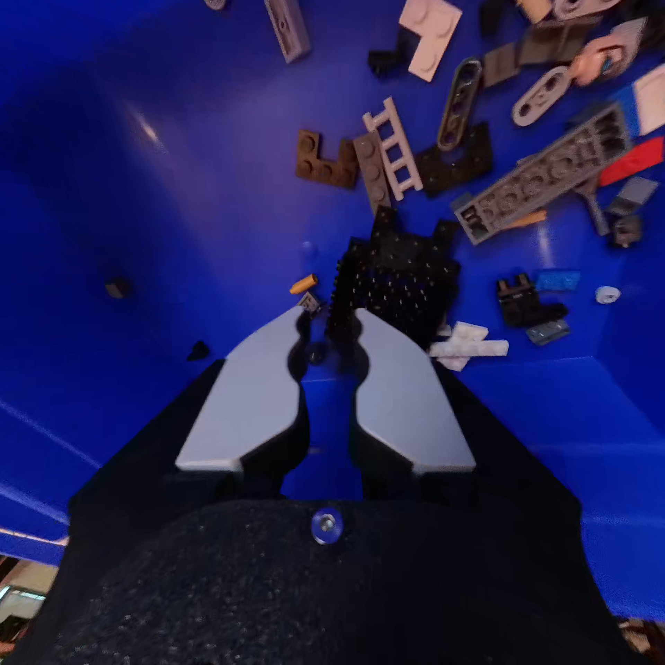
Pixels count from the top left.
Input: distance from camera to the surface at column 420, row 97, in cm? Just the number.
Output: 9.7
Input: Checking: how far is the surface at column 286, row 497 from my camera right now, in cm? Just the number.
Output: 14.6
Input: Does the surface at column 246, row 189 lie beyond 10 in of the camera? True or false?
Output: false
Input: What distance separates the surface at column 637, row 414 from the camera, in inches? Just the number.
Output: 4.9
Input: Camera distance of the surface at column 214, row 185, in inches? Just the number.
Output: 5.0
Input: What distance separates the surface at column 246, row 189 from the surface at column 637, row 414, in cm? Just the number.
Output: 20.1
